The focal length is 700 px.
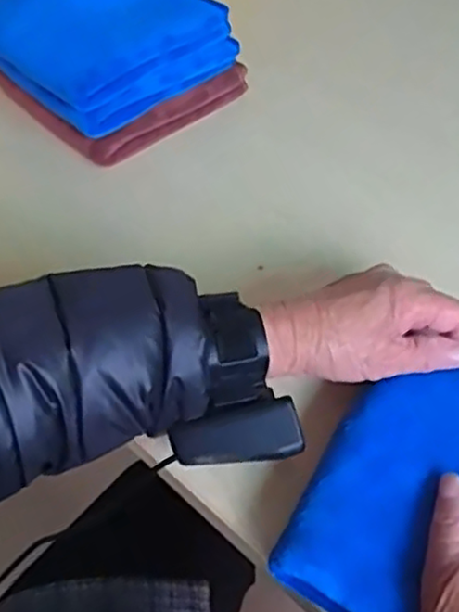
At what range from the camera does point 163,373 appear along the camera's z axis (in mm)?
345

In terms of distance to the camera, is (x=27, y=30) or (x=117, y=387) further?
(x=27, y=30)

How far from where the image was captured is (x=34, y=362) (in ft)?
1.07

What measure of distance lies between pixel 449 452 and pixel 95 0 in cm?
48.3

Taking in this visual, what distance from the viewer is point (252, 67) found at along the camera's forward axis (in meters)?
0.88

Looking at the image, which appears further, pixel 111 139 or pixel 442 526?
pixel 111 139

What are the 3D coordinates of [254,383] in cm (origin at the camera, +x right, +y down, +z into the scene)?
(1.4, 4.3, 38.6)

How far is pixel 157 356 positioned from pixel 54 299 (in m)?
0.06

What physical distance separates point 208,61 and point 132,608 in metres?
0.45

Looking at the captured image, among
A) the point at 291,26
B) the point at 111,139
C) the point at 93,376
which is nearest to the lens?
the point at 93,376

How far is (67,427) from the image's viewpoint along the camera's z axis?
33.7 centimetres

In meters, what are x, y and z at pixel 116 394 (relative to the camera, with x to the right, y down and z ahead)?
(-0.054, 0.043, 0.339)

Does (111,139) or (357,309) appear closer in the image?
(357,309)

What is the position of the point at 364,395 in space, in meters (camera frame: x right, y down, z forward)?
(0.079, 0.052, 0.403)

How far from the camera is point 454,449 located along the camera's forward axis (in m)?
0.38

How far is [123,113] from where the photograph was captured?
58.4 centimetres

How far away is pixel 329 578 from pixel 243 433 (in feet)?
0.28

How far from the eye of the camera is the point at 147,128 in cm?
61.2

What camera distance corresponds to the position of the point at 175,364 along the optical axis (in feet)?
1.14

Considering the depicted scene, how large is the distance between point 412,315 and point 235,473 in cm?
13.6

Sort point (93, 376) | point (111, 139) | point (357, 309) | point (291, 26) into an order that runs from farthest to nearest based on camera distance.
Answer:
point (291, 26) > point (111, 139) > point (357, 309) > point (93, 376)

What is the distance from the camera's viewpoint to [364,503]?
0.36 m

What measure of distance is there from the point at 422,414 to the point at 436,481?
3.8 centimetres
